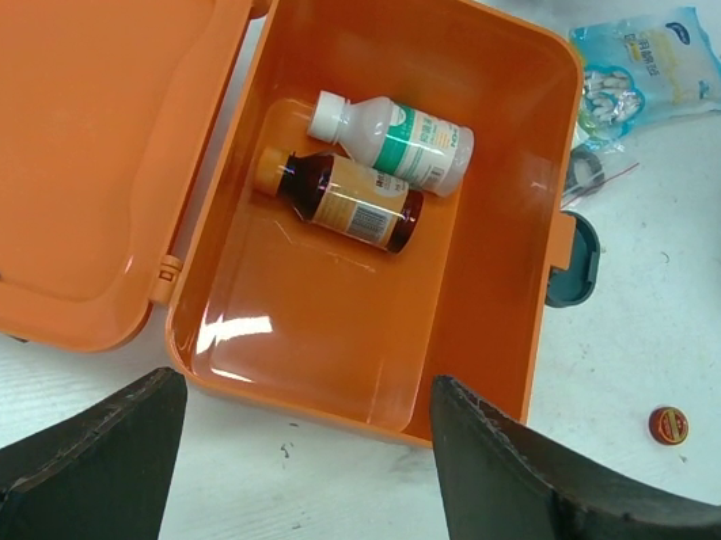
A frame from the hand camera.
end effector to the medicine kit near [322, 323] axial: 14.7 cm
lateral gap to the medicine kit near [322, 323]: Right: 0.2 cm
